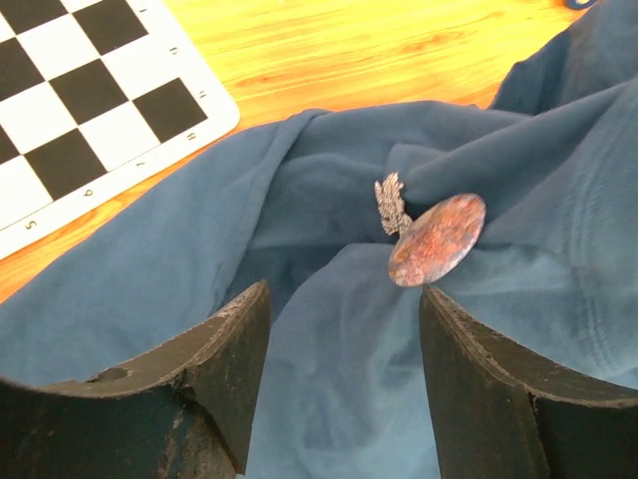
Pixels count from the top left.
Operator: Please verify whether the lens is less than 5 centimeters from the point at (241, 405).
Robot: no
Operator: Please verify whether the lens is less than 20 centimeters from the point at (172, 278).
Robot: no
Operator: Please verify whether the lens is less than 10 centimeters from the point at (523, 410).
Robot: yes
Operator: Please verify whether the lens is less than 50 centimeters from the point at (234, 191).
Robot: yes
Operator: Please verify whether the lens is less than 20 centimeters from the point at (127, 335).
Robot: no
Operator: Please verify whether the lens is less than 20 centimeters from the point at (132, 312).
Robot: no
